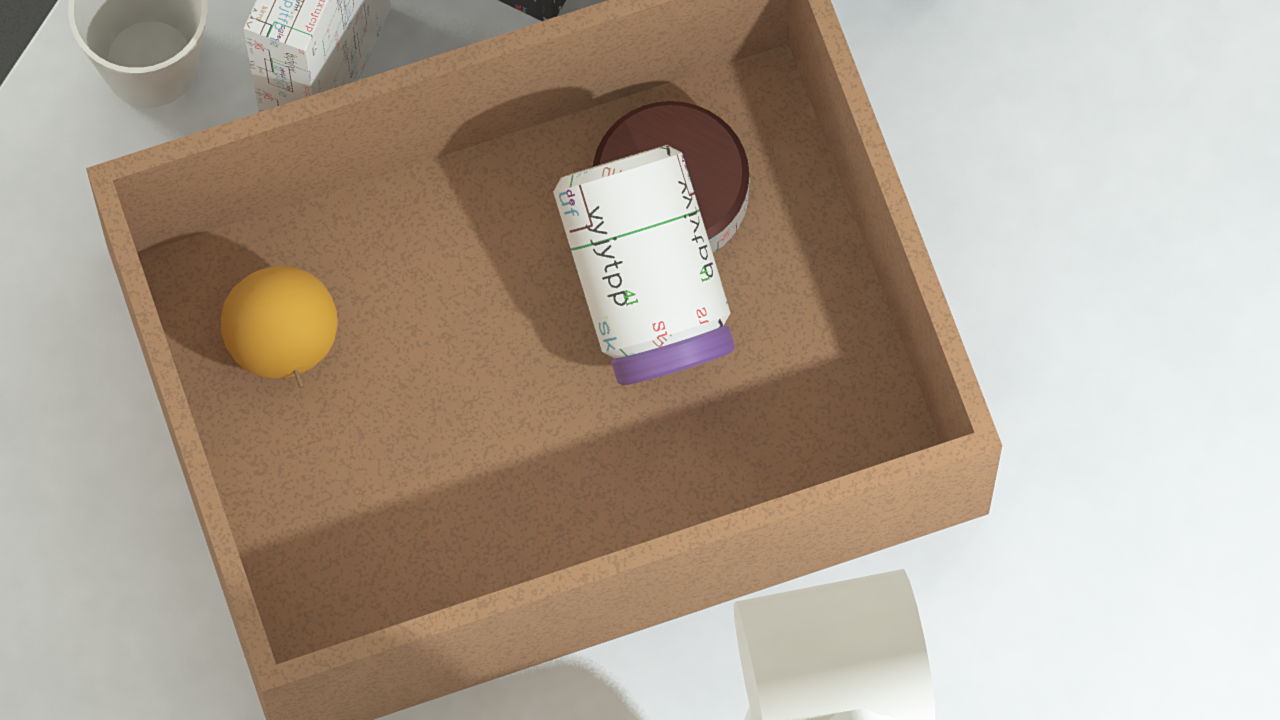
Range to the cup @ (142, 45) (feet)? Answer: 10.1 feet
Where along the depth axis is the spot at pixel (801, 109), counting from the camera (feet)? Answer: 10.1 feet
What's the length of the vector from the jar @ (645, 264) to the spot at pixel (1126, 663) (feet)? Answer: 1.1 feet
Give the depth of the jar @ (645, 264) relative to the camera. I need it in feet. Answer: 9.6 feet
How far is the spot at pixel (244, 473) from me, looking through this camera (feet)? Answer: 9.8 feet
